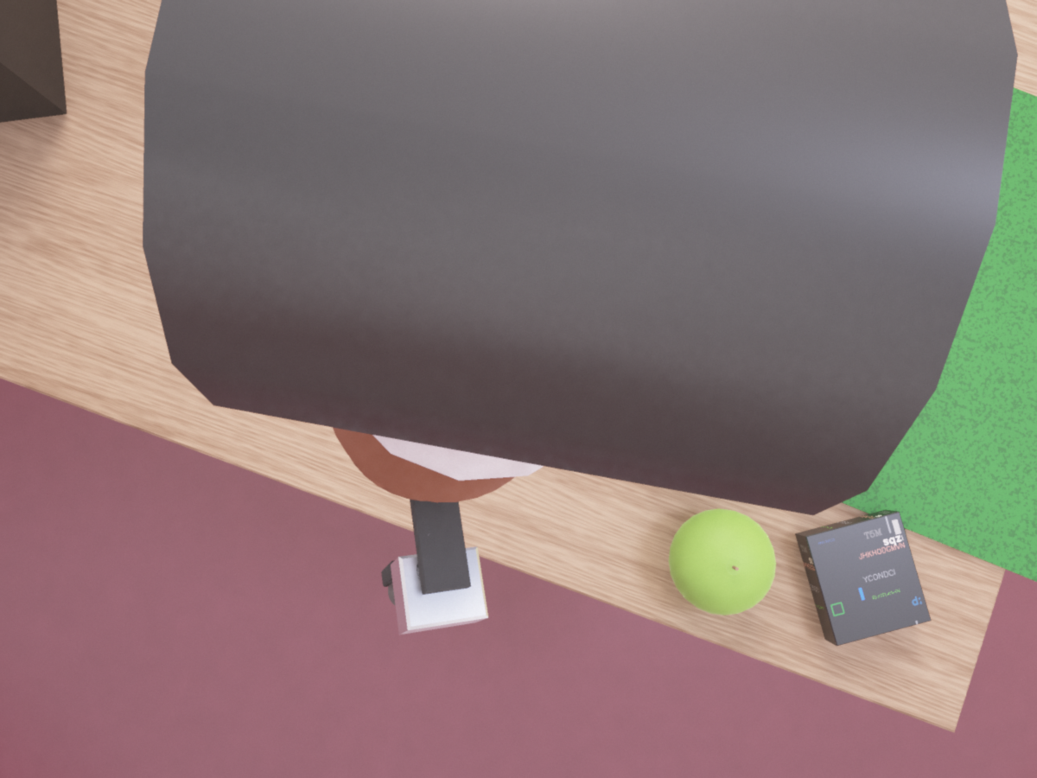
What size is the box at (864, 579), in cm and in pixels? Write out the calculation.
Physical span ≈ 9.1 cm
Opposite edges: (847, 519), (879, 633)
Span in the image = sqrt((879 - 847)^2 + (633 - 519)^2) = 118 px
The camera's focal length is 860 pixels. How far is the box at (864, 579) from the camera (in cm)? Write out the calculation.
Depth = focal length * physical span / span in the image = 860 * 9.1 / 118 = 66.3 cm
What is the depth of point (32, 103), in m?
0.709
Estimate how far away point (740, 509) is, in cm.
71.2
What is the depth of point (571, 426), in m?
0.137
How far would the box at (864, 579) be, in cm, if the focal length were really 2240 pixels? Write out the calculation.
Depth = focal length * physical span / span in the image = 2240 * 9.1 / 118 = 172.7 cm
